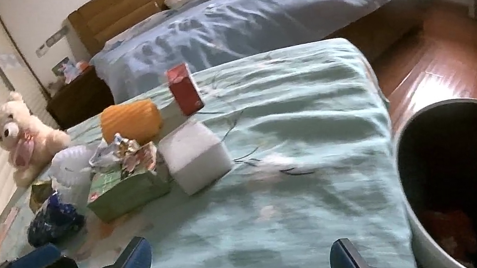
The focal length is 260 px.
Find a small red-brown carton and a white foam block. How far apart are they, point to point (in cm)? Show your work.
Small red-brown carton: at (183, 86), depth ~ 30.9 cm
White foam block: at (194, 153), depth ~ 20.5 cm
Offset in the image plane ~ 9.9 cm
Depth offset = 30.9 - 20.5 = 10.4 cm
Total distance = sqrt(offset in the image plane**2 + depth offset**2) = sqrt(9.9**2 + 10.4**2) = 14.4 cm
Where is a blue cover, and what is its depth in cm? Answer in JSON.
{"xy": [303, 5], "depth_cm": 66.0}
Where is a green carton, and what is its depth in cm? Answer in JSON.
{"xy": [115, 193], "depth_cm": 22.6}
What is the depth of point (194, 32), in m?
0.587
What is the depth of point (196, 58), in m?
0.577
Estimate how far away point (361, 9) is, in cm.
78.8
